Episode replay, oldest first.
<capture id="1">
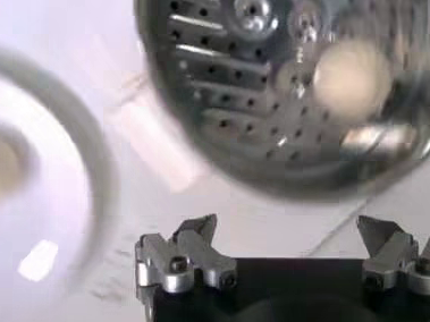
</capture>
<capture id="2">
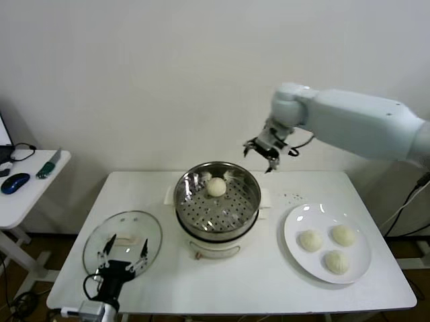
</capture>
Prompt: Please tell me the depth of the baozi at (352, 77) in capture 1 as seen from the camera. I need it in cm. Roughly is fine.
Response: 32 cm

